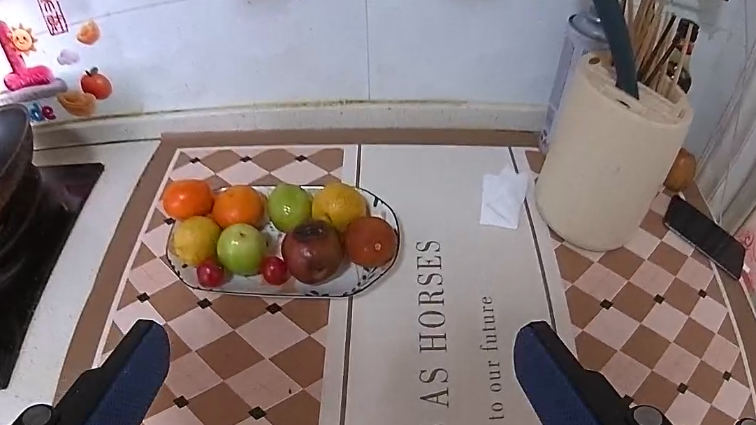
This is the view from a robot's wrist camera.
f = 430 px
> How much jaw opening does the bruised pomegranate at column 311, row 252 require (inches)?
2.5
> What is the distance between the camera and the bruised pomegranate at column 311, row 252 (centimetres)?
43.3
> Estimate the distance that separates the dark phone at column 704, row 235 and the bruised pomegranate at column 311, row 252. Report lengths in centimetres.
55.8
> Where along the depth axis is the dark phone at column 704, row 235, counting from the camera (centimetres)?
45.9
